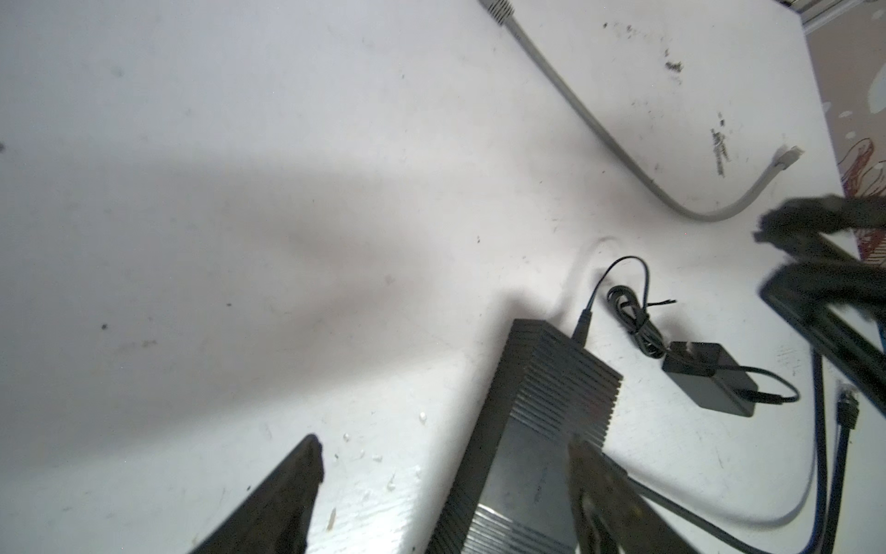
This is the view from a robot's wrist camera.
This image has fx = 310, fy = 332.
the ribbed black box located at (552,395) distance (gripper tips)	9.3 centimetres
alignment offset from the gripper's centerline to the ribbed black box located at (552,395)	6.0 centimetres to the right and 4.2 centimetres down
